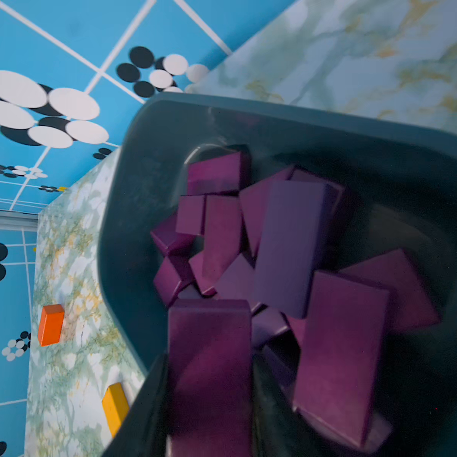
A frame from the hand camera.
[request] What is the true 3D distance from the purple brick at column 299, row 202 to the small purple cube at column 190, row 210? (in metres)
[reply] ~0.095 meters.
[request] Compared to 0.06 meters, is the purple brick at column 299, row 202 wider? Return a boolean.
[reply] False
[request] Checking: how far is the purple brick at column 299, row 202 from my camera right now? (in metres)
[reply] ~0.124 meters.
